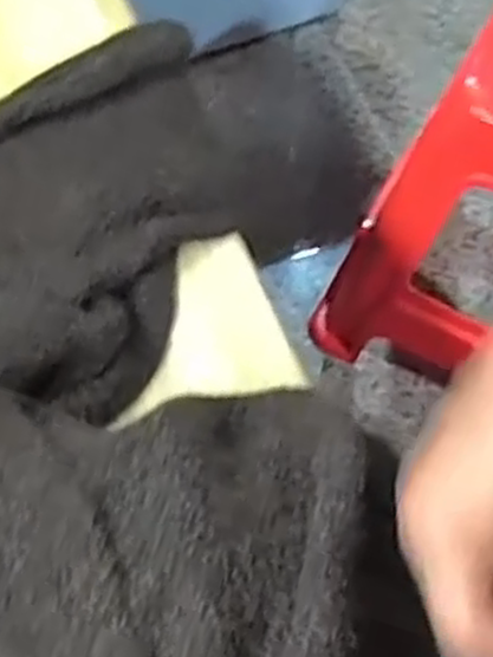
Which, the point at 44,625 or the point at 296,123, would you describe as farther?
the point at 296,123

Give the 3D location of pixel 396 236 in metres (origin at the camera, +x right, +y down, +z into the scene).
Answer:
(0.191, -0.115, 1.225)

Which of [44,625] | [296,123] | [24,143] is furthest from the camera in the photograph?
[296,123]

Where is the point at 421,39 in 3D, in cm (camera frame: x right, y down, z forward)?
(32.3, -54.2, 182.4)

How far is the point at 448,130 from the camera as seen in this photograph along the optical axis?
3.631ft

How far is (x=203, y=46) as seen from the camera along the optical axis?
1.732 metres

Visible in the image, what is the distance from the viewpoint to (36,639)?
0.349 m

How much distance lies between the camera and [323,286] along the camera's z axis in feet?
4.893

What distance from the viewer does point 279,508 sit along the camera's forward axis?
0.439 m

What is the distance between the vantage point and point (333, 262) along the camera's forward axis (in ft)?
4.898

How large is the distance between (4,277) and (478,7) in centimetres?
153.4

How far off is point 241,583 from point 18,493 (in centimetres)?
11.0

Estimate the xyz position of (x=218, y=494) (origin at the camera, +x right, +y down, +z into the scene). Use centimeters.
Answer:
(-1.4, 7.9, 42.5)

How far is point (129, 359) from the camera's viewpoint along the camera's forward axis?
0.585 meters

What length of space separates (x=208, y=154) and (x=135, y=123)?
0.063 meters

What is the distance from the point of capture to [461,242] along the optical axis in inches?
64.60

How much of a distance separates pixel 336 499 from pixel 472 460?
121 mm

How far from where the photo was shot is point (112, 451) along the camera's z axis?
1.436ft

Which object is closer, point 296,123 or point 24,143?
point 24,143

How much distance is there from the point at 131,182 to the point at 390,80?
1201mm

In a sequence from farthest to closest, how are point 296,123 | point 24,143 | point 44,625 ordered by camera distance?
point 296,123 > point 24,143 > point 44,625

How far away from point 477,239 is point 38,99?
1079 millimetres
